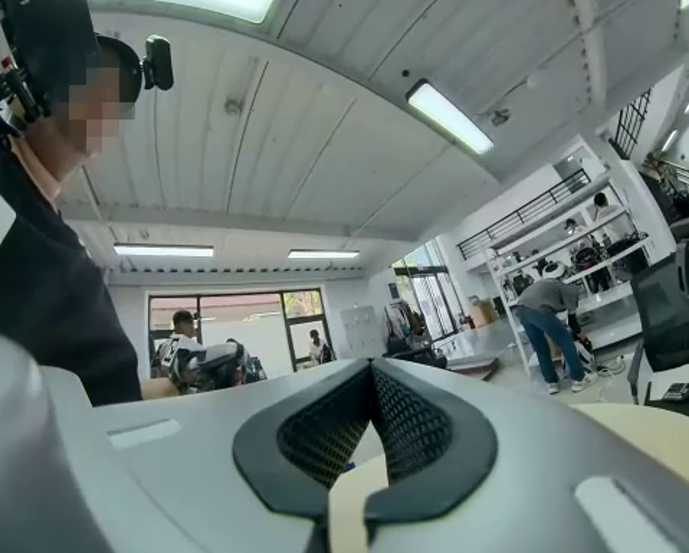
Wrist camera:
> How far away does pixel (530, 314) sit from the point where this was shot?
1.56 meters
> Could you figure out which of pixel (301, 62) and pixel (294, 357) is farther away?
pixel (294, 357)
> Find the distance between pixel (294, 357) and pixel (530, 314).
4.14 meters
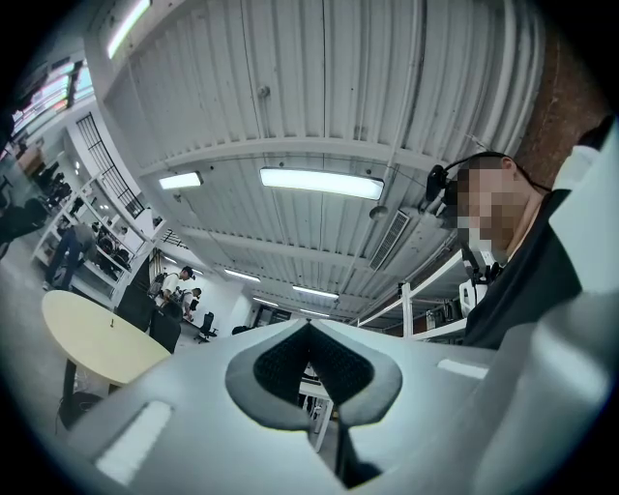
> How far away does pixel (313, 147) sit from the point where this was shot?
1.20 meters
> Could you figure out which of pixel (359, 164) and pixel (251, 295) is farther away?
pixel (251, 295)
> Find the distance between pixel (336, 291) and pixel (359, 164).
3.61 meters
